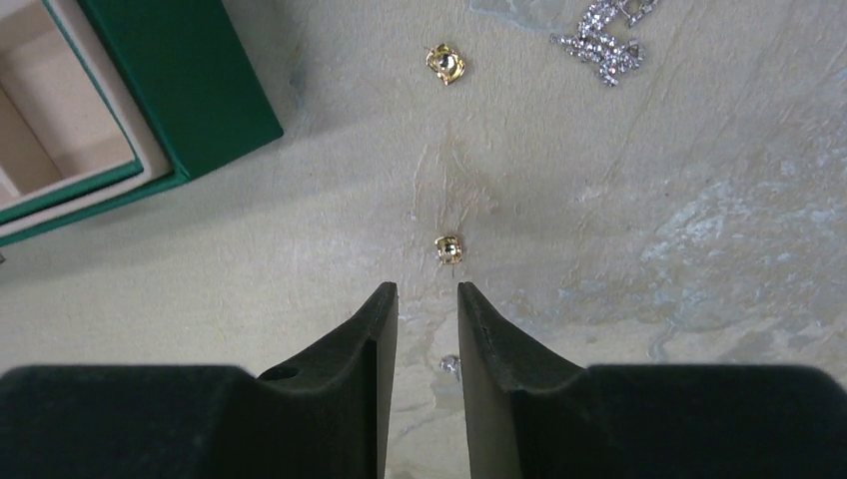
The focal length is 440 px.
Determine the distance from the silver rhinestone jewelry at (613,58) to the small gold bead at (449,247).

8.8 cm

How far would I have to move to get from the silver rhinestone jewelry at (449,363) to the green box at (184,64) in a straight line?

15.6 cm

